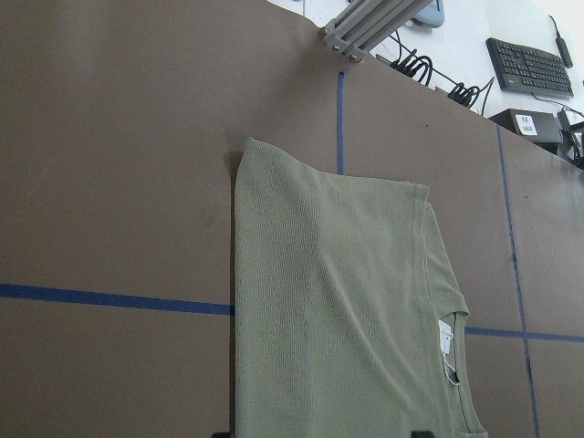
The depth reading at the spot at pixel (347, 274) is 518 millimetres.
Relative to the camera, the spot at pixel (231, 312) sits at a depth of 422 millimetres.
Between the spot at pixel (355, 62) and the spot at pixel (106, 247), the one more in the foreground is the spot at pixel (106, 247).
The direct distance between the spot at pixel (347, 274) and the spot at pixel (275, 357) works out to 140 millimetres.
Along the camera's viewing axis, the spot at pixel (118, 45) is 425 millimetres out.
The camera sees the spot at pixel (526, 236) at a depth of 789 millimetres.
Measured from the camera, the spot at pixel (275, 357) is 435 millimetres away.
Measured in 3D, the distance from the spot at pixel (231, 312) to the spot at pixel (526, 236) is 620 millimetres.
